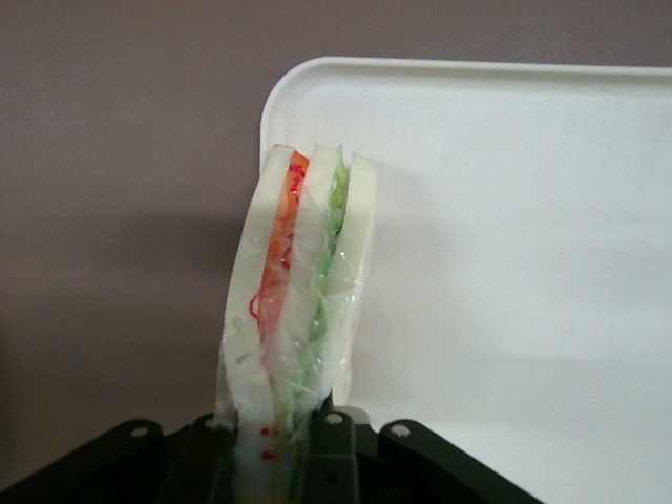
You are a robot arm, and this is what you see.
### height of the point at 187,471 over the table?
~15.2 cm

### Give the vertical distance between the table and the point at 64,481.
~15.2 cm

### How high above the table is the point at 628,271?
~0.0 cm

